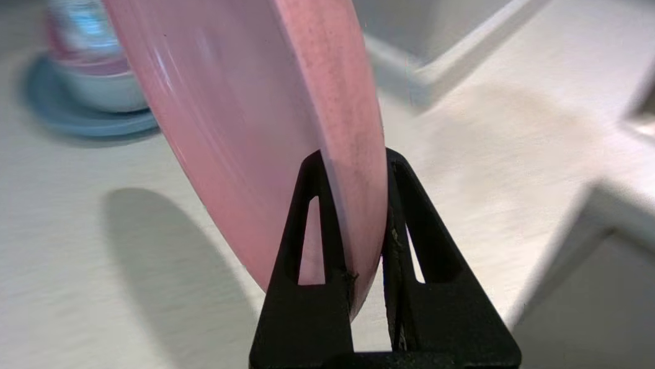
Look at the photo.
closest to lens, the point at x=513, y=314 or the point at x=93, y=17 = point at x=513, y=314
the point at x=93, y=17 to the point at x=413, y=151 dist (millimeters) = 329
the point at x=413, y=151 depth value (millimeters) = 413
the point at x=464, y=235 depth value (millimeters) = 349
